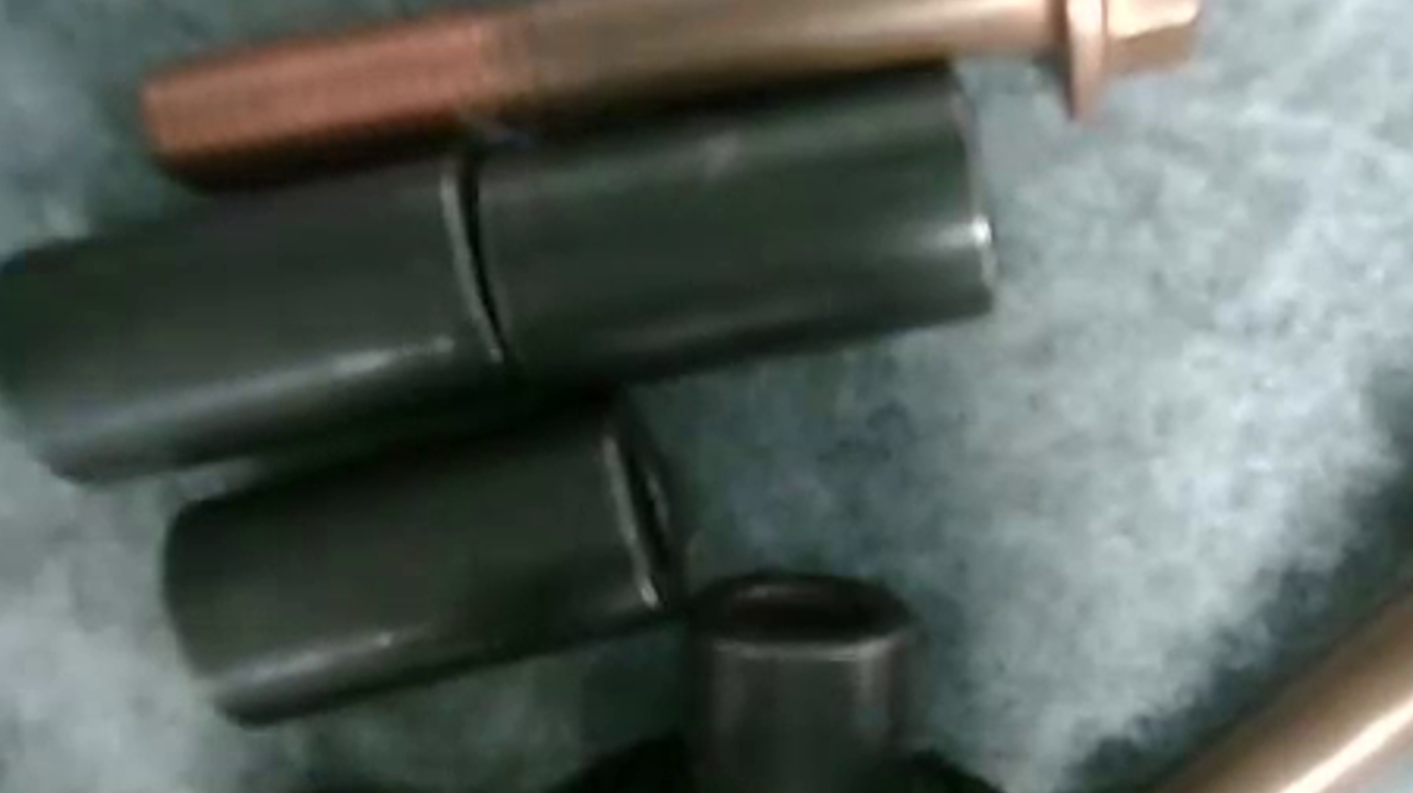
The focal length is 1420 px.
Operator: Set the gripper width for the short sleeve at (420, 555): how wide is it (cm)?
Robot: The real width of the short sleeve at (420, 555) is roughly 1.6 cm.
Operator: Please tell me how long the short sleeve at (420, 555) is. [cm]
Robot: The estimate for the length of the short sleeve at (420, 555) is 3.4 cm.
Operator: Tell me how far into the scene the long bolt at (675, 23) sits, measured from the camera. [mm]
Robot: The distance from the camera to the long bolt at (675, 23) is 94 mm.
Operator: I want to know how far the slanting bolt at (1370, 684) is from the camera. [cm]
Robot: From the lens, the slanting bolt at (1370, 684) is about 10.5 cm away.
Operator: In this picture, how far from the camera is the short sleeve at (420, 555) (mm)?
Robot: Looking through the camera, the short sleeve at (420, 555) is about 98 mm away.
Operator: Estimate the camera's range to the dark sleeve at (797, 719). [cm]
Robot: In camera coordinates, the dark sleeve at (797, 719) has a depth of 9.8 cm.
